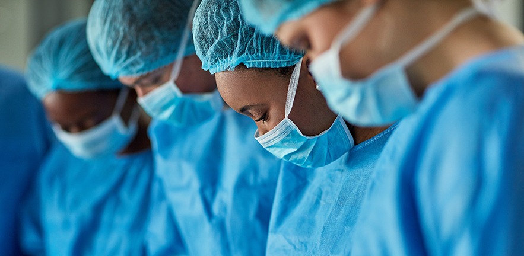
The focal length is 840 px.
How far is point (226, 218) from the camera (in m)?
1.71
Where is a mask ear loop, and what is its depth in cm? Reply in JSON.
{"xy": [438, 36], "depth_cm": 105.8}
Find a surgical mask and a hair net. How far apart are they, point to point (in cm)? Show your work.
Surgical mask: at (378, 86), depth ≈ 108.3 cm
Hair net: at (65, 64), depth ≈ 198.3 cm
Gap across the image ≈ 62.3 cm
Depth gap = 198.3 − 108.3 = 90.0 cm
Straight-line distance = √(gap across the image² + depth gap²) = √(62.3² + 90.0²) = 109.5 cm
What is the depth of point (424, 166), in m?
1.08
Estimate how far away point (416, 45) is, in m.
1.07
